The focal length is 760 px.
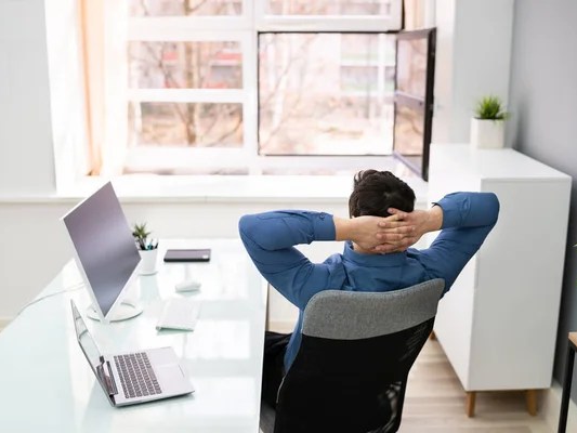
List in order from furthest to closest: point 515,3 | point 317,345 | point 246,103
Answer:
point 246,103
point 515,3
point 317,345

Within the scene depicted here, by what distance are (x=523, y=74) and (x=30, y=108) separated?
96.5 inches

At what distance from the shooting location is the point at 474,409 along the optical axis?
10.6ft

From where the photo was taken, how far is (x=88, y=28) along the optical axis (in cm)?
423

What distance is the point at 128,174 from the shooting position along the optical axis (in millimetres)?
4567

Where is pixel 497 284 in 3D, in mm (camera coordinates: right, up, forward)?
(822, -266, 2974)

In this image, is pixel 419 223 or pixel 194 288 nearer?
pixel 419 223

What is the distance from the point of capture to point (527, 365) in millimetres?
3062

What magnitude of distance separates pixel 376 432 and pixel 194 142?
290cm

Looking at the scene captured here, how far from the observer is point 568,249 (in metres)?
3.00

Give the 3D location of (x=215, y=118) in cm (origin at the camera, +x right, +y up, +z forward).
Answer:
(-44, 59, 456)

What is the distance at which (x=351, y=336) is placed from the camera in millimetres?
1774

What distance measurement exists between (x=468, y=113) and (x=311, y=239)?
2200 mm

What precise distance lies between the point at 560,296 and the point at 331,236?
1432mm

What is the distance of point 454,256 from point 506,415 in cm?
140

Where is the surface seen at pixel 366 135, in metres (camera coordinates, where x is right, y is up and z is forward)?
(0.48, 0.50, 4.65)

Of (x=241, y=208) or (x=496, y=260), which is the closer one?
(x=496, y=260)

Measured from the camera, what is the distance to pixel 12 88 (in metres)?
3.85

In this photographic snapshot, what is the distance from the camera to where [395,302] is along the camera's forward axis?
1.76 m

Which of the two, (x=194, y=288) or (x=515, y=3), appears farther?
(x=515, y=3)

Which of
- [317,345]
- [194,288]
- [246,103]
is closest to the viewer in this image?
[317,345]

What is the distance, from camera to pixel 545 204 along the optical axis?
9.46ft

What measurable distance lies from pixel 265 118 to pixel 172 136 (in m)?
0.58
